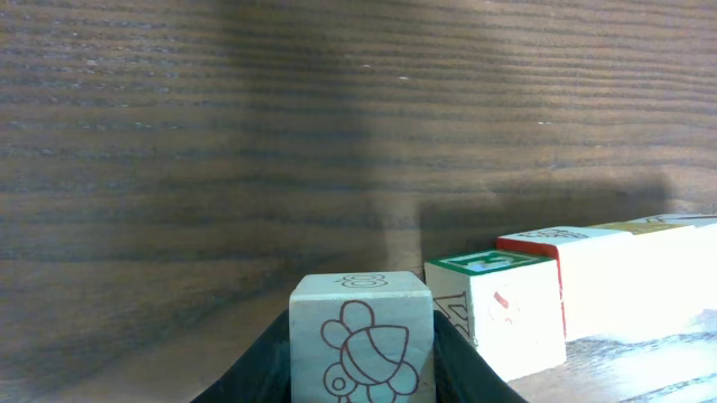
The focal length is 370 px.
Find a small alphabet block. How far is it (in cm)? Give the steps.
Position in the image: (360, 312)
Edge pixels: (291, 339), (433, 336)
Size in the image = √((433 − 291)² + (339 − 336)²) = 142 px
Real size ≈ 3.1 cm
Depth = focal length × real size / size in the image = 370 × 3.1 / 142 = 8.1 cm
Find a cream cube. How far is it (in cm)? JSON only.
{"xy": [588, 250], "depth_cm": 11.0}
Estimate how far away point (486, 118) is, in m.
0.135
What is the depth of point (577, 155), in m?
0.148
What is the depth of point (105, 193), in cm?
9.9
